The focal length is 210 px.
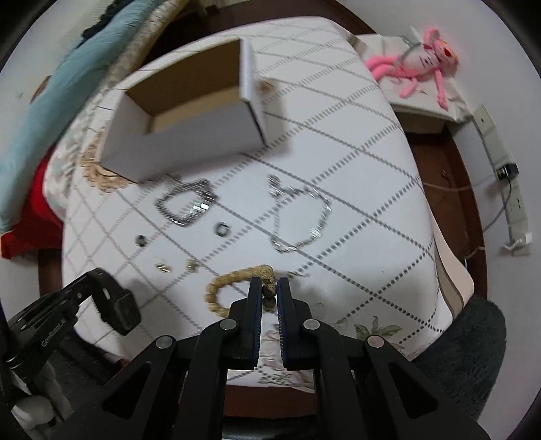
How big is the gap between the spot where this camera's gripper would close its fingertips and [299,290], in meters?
0.052

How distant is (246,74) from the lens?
0.450 ft

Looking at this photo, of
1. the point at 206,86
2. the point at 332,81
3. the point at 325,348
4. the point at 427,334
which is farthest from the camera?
the point at 206,86

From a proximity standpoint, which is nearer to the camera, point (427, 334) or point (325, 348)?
point (325, 348)

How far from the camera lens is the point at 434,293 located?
0.476ft

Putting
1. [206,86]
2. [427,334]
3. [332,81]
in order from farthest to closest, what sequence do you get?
[206,86] → [332,81] → [427,334]

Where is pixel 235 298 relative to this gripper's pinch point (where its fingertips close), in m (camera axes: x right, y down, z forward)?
(-0.032, 0.026, 0.053)

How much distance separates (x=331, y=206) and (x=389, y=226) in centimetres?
5.7

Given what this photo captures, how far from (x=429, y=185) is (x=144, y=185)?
0.786m

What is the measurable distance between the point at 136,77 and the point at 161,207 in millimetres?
376

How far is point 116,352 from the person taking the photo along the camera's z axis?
200 mm

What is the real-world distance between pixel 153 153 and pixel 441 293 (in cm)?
33.8

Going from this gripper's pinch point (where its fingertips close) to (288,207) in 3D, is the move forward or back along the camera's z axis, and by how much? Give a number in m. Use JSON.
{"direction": "forward", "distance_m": 0.057}

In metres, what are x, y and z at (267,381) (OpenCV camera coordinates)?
(-0.001, 0.146, 0.162)

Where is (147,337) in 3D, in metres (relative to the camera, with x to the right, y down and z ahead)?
(-0.145, 0.128, 0.193)

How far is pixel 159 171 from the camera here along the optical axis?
0.220 meters

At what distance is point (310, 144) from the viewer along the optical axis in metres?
0.193

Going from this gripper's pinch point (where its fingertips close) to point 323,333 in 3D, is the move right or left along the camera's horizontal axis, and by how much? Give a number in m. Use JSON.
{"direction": "right", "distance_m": 0.019}

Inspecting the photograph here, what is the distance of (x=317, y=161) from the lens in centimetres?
18.8

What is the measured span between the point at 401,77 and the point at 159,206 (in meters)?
0.792

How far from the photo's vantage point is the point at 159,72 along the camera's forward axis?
18.0 centimetres

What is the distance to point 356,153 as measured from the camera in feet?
0.596

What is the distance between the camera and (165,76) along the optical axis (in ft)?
0.618

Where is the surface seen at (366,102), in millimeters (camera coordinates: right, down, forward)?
(113, -147, 188)

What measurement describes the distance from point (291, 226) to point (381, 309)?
111 mm

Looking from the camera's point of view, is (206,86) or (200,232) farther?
(206,86)
